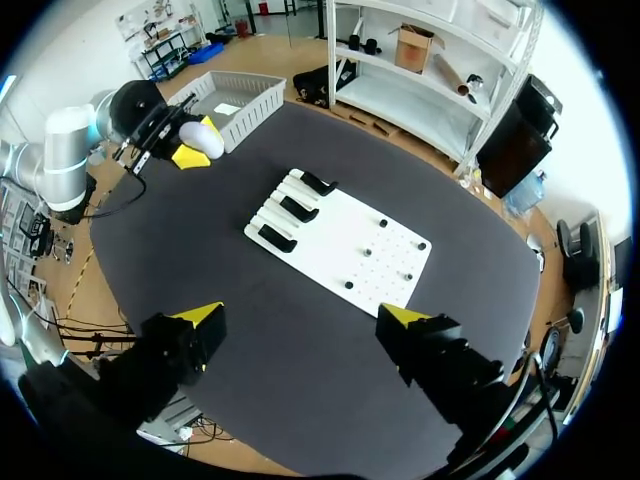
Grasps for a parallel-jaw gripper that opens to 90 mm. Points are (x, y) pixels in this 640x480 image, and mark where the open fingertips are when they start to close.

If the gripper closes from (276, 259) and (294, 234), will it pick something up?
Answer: Yes

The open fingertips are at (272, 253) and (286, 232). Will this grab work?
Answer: Yes

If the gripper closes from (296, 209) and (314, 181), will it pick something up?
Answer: No

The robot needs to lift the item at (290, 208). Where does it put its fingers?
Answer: [[292, 223], [306, 204]]

